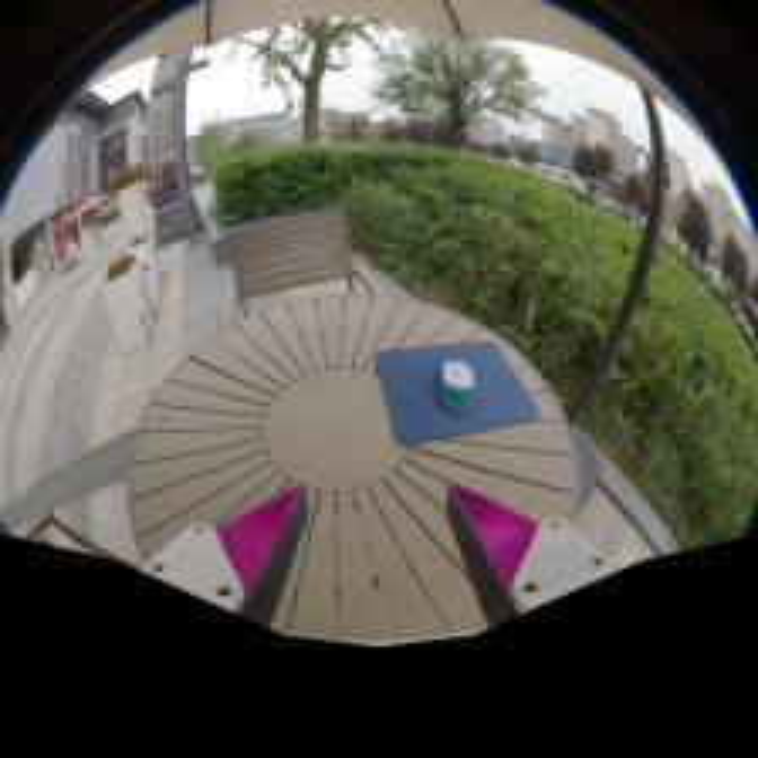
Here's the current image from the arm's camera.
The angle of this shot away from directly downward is 45°.
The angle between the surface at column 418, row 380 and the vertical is 89°.
